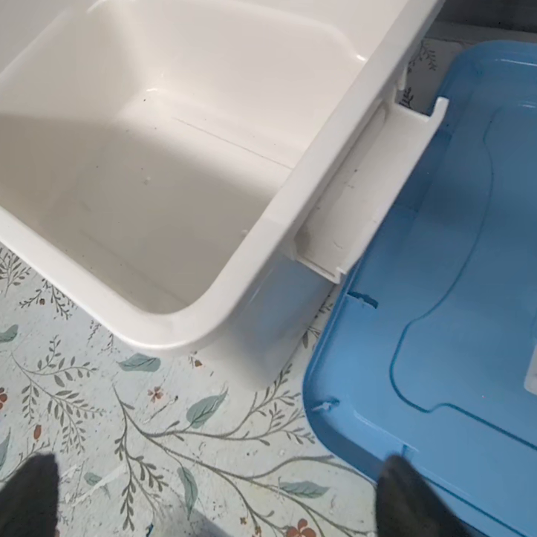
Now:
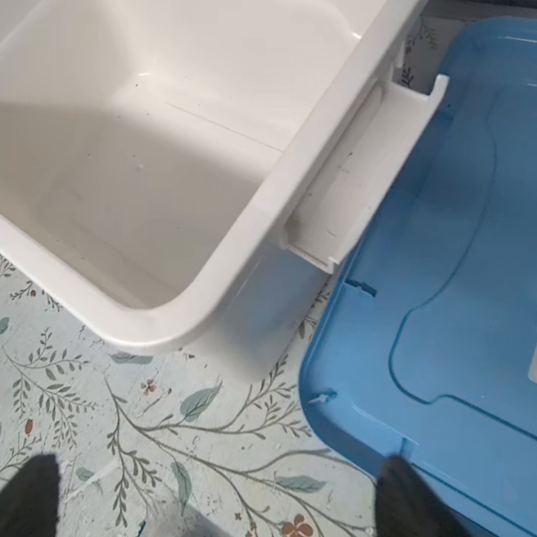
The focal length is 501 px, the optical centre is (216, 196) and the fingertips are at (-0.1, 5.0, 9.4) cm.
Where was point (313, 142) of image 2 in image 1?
[323, 157]
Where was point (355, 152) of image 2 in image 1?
[360, 169]
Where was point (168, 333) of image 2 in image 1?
[185, 337]
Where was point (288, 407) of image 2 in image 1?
[292, 414]
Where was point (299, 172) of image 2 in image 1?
[309, 186]
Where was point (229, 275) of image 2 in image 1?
[243, 282]
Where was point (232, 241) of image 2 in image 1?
[246, 250]
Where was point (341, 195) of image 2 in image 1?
[347, 209]
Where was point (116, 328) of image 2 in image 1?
[136, 332]
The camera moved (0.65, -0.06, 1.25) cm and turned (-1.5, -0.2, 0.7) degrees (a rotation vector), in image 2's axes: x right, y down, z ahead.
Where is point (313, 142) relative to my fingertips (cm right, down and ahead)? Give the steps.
Match in image 1: (323, 157)
Lens distortion: small, but non-square pixels can throw off triangulation
Depth ≈ 19.2 cm
Right of the camera = (x - centre x) * depth / focal length = (313 - 216) * 19.2 / 501 = 3.7 cm
Down from the camera = (y - centre y) * depth / focal length = (142 - 196) * 19.2 / 501 = -2.1 cm
From the fingertips = (right, down, depth) - fingertips = (3.7, -2.1, 19.2) - (-0.1, 5.0, 9.4) = (3.8, -7.1, 9.8) cm
Between the fingers? no
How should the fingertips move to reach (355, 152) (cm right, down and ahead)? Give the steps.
Match in image 1: (360, 169)
Lens distortion: small
With the camera's turn undone = (360, 169) rotated by (1.5, 0.2, -0.7) degrees = (362, 154)
Disparity in x = 362 - 355 = 7 px, too small to triangulate
Depth ≈ 21.4 cm
Right of the camera = (x - centre x) * depth / focal length = (355 - 216) * 21.4 / 501 = 5.9 cm
Down from the camera = (y - centre y) * depth / focal length = (152 - 196) * 21.4 / 501 = -1.9 cm
From the fingertips = (right, down, depth) - fingertips = (5.9, -1.9, 21.4) - (-0.1, 5.0, 9.4) = (6.0, -6.9, 12.0) cm
Between the fingers? no
